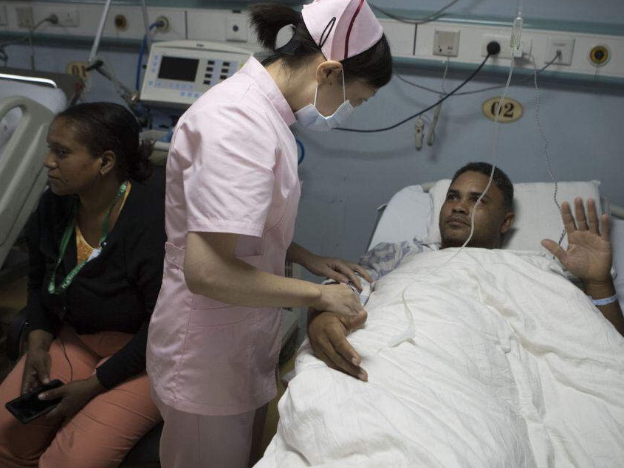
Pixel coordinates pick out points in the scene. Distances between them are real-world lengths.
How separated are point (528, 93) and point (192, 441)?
1680 mm

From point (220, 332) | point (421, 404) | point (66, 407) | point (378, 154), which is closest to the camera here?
point (421, 404)

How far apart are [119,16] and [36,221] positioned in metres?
1.29

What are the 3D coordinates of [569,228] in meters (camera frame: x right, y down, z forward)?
(0.82, -0.02, 1.65)

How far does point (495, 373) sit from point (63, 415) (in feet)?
3.63

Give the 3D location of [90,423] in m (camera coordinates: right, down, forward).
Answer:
(-0.56, 0.48, 1.38)

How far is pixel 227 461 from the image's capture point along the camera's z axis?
4.09 ft

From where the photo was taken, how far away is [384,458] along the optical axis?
79 centimetres

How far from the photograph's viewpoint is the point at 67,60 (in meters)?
2.69

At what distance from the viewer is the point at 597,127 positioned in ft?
6.35

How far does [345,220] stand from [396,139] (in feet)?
1.47

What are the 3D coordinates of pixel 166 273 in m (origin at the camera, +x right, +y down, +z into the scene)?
(-0.32, 0.09, 1.17)

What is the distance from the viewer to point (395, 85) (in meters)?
2.16

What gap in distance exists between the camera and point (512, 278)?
1.38 metres

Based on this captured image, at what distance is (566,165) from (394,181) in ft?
2.28

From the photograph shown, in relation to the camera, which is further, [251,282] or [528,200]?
[528,200]

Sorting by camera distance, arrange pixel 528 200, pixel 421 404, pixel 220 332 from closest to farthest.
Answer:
pixel 421 404 < pixel 220 332 < pixel 528 200

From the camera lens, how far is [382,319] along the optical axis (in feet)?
3.80

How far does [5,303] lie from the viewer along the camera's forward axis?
2806 millimetres

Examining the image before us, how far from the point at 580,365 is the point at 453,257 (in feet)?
1.40

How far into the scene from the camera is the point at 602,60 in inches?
71.7

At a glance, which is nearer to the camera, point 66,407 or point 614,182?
point 66,407

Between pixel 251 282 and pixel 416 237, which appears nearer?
pixel 251 282
